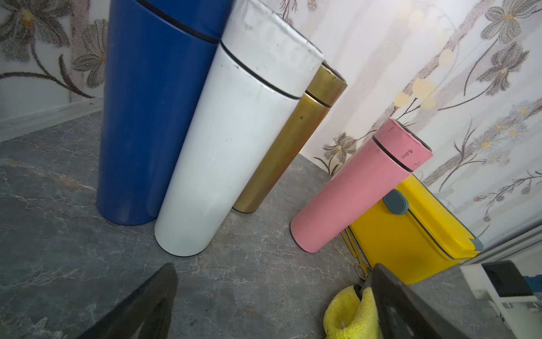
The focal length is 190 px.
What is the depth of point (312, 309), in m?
0.24
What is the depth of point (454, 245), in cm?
28.3
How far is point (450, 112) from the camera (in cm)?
49.3
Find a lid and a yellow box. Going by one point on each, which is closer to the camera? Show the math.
Lid: at (264, 43), depth: about 9.9 cm
Yellow box: at (418, 241), depth: about 31.8 cm
Compare the depths: 9.9 < 31.8
Answer: lid
